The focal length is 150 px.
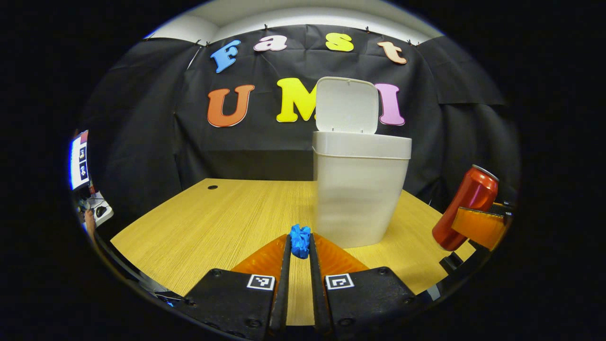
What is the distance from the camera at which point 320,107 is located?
370mm

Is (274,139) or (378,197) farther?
(274,139)

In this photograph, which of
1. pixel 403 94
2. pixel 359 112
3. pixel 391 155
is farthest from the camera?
pixel 403 94

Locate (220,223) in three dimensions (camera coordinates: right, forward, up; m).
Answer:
(-0.237, 0.380, -0.159)

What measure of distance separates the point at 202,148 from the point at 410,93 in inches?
49.97

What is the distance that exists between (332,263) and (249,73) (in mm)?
959

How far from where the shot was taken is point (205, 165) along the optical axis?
747mm

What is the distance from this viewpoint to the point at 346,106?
367mm

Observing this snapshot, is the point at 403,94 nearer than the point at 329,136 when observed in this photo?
No

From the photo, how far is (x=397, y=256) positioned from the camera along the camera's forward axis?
25.7cm

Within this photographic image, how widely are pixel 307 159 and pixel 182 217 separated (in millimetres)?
606

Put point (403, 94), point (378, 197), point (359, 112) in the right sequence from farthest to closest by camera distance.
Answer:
point (403, 94) > point (359, 112) > point (378, 197)

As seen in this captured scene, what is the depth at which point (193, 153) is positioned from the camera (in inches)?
28.49

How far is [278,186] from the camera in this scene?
26.72 inches

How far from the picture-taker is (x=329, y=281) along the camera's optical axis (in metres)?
0.063

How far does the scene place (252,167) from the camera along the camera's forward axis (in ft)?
2.452

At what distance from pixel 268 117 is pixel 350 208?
64.4 centimetres

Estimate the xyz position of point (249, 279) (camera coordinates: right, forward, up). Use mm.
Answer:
(-29, 63, -66)

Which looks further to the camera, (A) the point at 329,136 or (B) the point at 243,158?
(B) the point at 243,158

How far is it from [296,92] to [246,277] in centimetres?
82.2

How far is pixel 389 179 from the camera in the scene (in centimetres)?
24.5

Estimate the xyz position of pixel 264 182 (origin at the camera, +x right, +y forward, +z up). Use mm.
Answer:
(-184, 733, -34)

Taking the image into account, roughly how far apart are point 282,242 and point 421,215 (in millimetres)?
544
